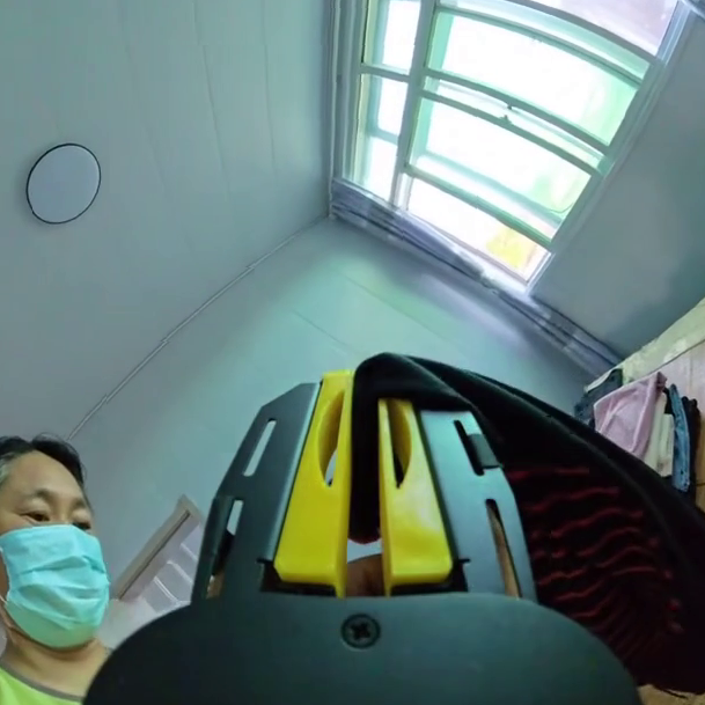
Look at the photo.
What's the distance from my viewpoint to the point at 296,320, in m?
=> 2.26
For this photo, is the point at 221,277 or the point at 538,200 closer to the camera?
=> point at 538,200
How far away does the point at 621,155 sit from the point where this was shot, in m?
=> 1.08
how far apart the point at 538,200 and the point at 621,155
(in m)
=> 0.62
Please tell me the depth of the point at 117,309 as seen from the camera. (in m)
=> 1.68
